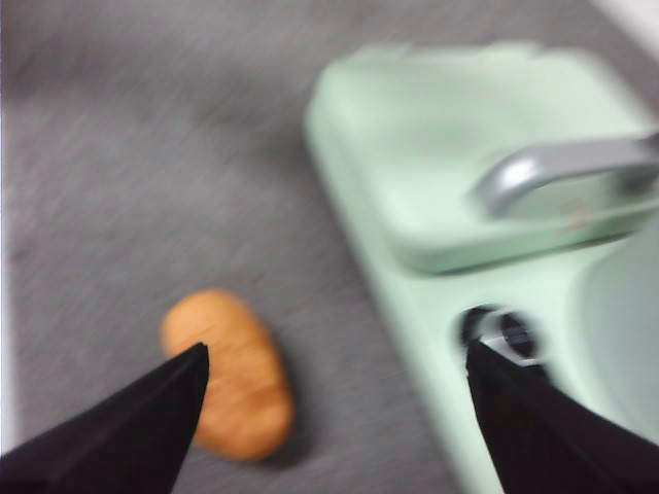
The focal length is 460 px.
What is the vertical displacement of the orange-brown wrinkled potato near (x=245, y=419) from the gripper axis in the gripper's own frame (cm)? Return JSON. Count up as positive.
Answer:
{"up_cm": -9.2}
The orange-brown wrinkled potato, left of the hand or right of it? Return JSON.
Answer:
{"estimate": "left"}
Ignoring left-right and up-down, how far ahead of the fingers along the tool axis is the orange-brown wrinkled potato (cm)? Return JSON.
Answer:
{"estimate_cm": 8.0}
